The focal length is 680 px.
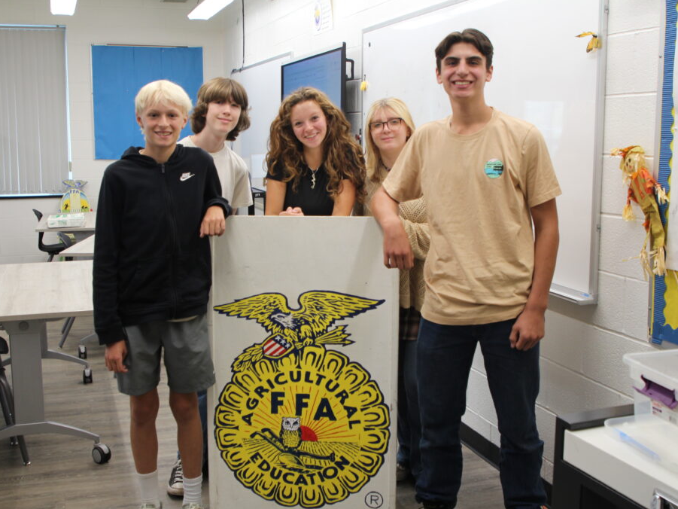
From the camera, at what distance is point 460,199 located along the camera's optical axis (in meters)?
1.79

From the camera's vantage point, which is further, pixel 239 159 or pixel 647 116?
pixel 239 159

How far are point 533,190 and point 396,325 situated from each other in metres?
0.64

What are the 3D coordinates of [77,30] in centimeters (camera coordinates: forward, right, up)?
(687, -263, 226)

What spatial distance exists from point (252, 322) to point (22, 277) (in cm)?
179

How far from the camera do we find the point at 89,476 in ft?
9.12

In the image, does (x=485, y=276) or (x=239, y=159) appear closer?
(x=485, y=276)

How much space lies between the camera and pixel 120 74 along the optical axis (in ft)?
22.9

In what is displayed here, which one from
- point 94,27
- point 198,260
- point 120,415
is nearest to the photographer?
point 198,260

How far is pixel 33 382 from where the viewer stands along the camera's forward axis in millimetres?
2924

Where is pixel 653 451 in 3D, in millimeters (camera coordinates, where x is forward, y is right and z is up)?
(1135, 529, -331)

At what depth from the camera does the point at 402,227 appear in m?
1.93

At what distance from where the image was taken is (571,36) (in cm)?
223

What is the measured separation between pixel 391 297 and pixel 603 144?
825 mm

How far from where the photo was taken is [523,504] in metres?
1.92

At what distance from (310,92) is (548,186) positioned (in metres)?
0.92

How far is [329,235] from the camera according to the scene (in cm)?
211

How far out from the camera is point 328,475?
2158mm

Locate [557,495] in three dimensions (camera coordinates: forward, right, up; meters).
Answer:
(1.28, 0.42, -0.46)

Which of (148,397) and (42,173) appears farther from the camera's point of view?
(42,173)

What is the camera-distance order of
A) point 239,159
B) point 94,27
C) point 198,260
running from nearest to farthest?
point 198,260 → point 239,159 → point 94,27

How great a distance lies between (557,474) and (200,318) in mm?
1189

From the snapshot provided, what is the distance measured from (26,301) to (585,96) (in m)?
2.34
